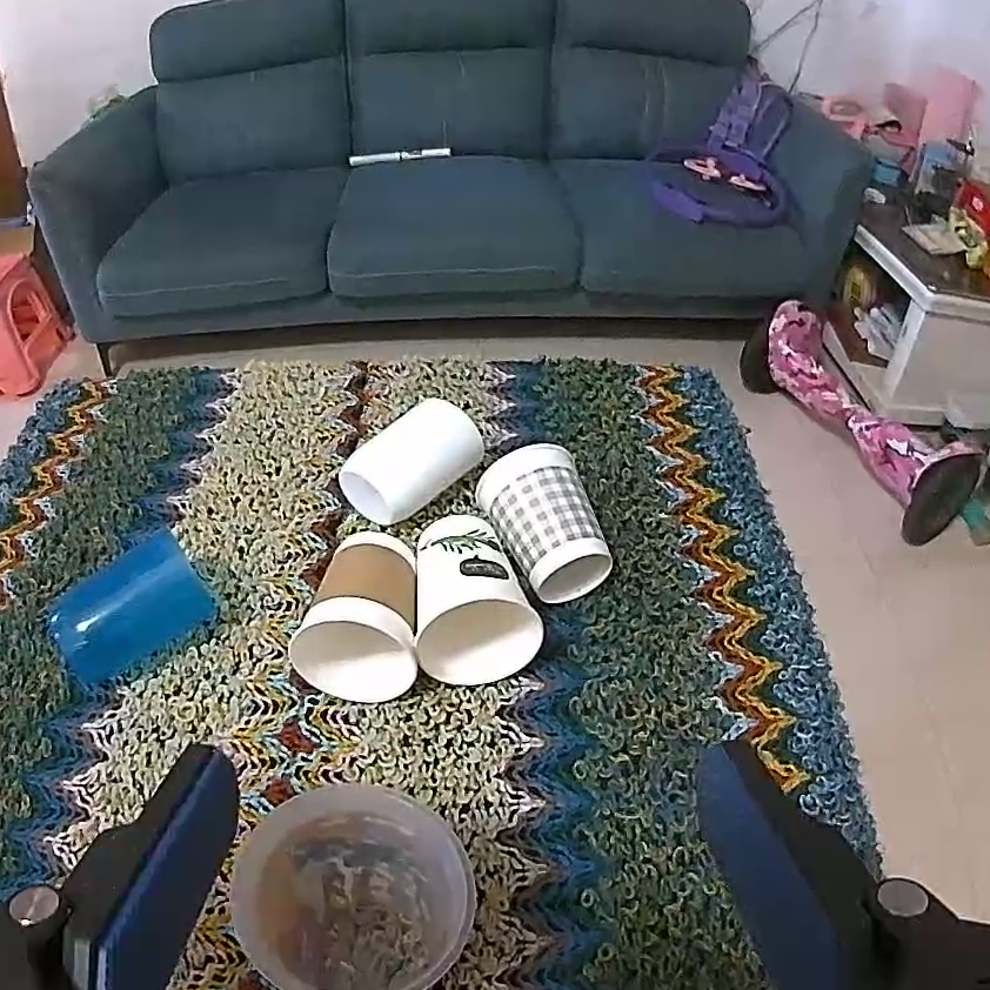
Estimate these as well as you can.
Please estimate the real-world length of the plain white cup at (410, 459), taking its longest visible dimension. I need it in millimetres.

102

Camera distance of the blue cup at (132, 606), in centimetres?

40.0

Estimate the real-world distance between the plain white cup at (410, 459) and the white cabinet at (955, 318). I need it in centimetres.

148.7

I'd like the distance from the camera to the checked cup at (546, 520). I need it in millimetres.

437

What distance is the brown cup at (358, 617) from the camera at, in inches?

14.6

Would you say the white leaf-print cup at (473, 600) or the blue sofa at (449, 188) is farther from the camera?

blue sofa

